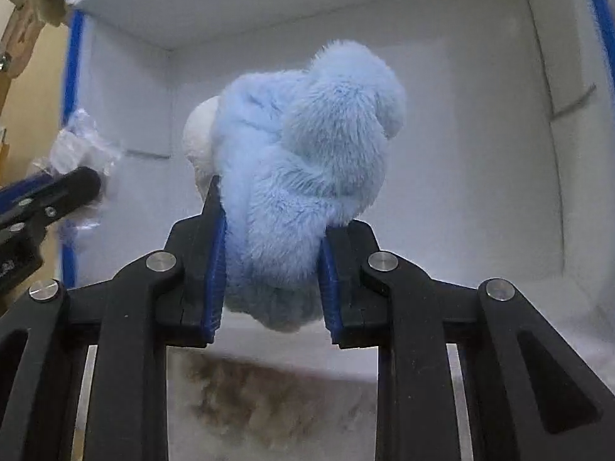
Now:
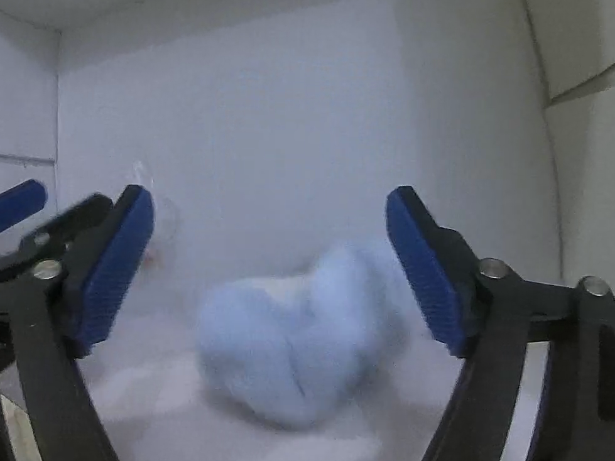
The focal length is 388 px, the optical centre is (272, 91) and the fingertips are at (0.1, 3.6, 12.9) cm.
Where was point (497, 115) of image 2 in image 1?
[515, 127]
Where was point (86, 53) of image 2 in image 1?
[194, 71]
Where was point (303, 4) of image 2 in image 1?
[373, 41]
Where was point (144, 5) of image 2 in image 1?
[249, 35]
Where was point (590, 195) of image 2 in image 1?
[577, 183]
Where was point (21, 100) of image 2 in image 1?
[143, 107]
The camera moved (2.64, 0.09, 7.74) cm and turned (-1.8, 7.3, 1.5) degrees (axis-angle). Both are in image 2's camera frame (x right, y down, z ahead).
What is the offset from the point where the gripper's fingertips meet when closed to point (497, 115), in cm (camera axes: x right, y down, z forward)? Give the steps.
Same point in image 1: (515, 127)
Lens distortion: too large to triangulate
Depth by eye ≈ 16.0 cm
Right of the camera ≈ 10.6 cm
Down from the camera ≈ 1.1 cm
Offset = (right, down, depth) − fingertips = (10.6, 1.1, 16.0) − (0.1, 3.6, 12.9) = (10.5, -2.5, 3.1) cm
Between the fingers? no
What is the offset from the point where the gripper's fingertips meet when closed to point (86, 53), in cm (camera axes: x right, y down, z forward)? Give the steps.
Same point in image 1: (194, 71)
Lens distortion: too large to triangulate
Depth by eye ≈ 26.7 cm
Right of the camera ≈ -14.0 cm
Down from the camera ≈ -2.9 cm
Offset = (right, down, depth) − fingertips = (-14.0, -2.9, 26.7) − (0.1, 3.6, 12.9) = (-14.1, -6.5, 13.8) cm
Between the fingers? no
